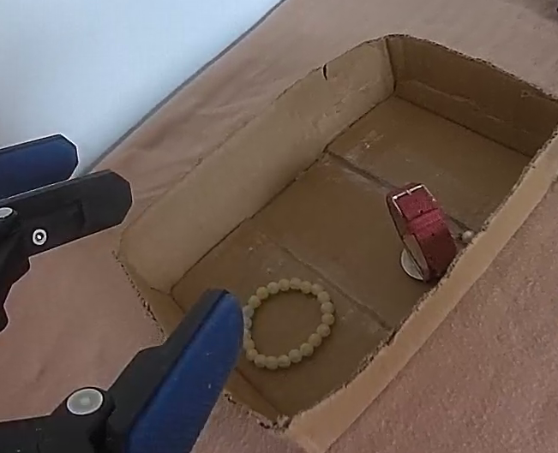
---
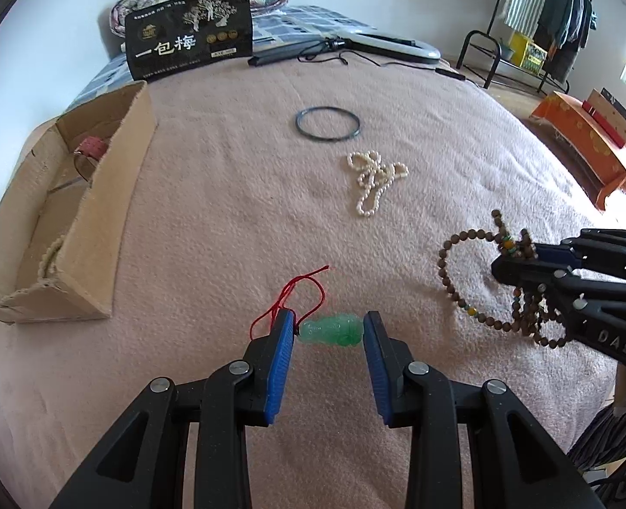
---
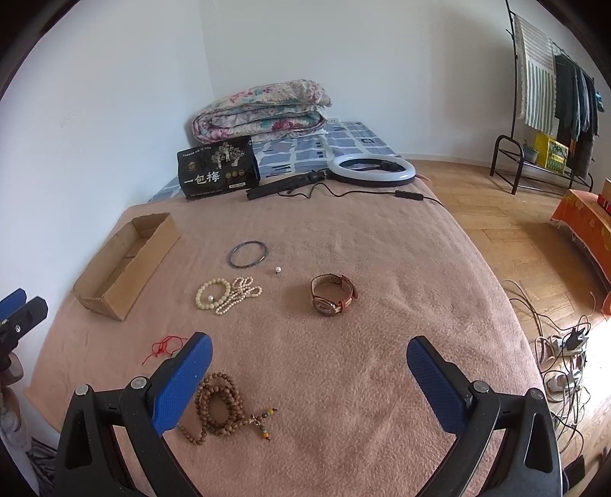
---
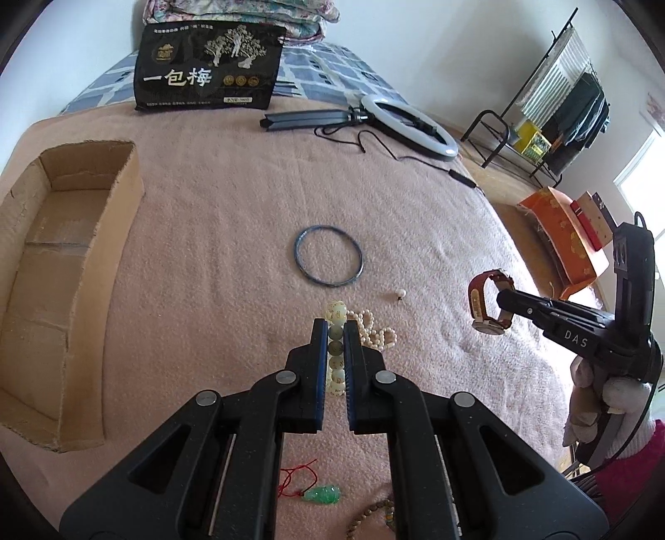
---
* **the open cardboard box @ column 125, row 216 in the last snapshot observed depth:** 16.7 cm.
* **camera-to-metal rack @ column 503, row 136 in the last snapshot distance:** 136.7 cm.
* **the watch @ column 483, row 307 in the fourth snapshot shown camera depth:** 18.5 cm.
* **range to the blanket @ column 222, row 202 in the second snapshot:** 19.6 cm.
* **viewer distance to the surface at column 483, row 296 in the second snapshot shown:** 16.5 cm.
